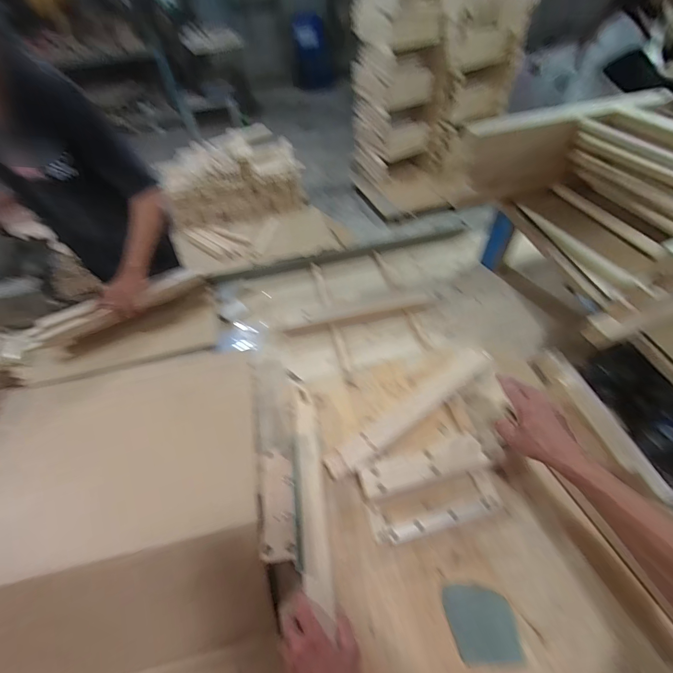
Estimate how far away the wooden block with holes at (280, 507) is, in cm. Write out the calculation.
Opposite edges: (274, 450), (277, 563)
True size ≈ 18.9 cm
Size in the image = √((277 - 274)² + (563 - 450)²) = 113 px
Focal length ≈ 340 px
Distance = focal length · true size / size in the image = 340 · 18.9 / 113 = 56.9 cm
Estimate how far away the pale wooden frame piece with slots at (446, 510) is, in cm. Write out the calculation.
Opposite edges: (371, 529), (497, 491)
True size ≈ 22.5 cm
Size in the image = √((497 - 371)² + (529 - 491)²) = 132 px
Distance = focal length · true size / size in the image = 340 · 22.5 / 132 = 58.0 cm
